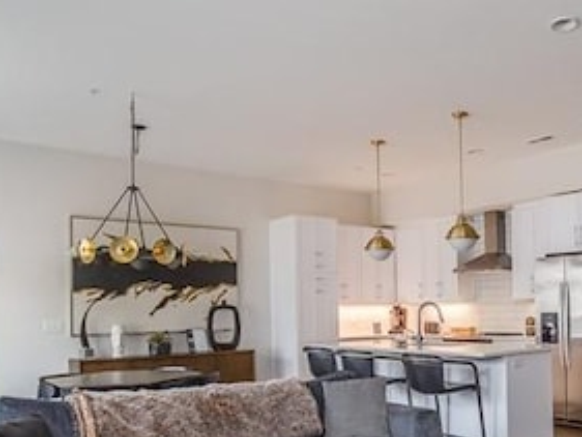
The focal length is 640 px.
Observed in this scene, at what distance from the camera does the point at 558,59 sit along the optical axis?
4337mm

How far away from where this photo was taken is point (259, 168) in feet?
26.4

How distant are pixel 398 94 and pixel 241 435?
9.63 feet

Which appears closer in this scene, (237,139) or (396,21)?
(396,21)

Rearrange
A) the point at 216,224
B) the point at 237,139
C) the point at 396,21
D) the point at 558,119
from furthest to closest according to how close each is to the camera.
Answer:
1. the point at 216,224
2. the point at 237,139
3. the point at 558,119
4. the point at 396,21

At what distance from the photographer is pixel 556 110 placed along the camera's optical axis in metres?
5.43

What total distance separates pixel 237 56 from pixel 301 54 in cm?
43

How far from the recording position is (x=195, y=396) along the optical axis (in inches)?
147

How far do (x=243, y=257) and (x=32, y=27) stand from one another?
13.9ft

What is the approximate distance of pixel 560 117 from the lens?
5.60 metres

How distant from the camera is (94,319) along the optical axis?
7.20 metres

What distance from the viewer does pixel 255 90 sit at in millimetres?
5292

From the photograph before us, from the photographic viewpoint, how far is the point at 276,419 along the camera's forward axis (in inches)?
150

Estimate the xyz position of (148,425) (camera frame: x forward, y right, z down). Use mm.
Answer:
(3479, -725, 1087)

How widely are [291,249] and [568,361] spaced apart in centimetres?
354

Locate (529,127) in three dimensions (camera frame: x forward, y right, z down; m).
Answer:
(5.95, 2.25, -0.88)

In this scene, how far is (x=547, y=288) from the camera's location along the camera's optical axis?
6.57 meters

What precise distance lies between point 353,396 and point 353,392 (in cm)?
3

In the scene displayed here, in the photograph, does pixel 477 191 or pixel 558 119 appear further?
pixel 477 191

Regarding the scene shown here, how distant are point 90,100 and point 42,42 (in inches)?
43.8

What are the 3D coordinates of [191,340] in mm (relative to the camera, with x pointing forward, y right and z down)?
(7621, -1087, 1412)

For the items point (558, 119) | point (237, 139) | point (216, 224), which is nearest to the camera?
point (558, 119)
